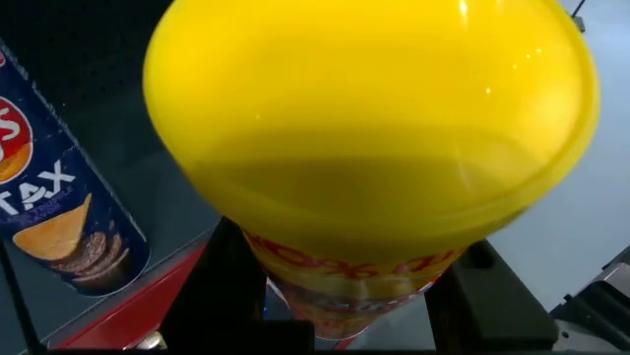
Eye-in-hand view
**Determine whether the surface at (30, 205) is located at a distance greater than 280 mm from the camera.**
no

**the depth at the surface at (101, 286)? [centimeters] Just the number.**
24

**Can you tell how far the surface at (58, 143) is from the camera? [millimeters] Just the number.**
173

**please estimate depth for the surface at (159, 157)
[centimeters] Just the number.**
37

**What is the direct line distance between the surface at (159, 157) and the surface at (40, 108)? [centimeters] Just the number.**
21

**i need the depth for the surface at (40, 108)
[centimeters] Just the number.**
16

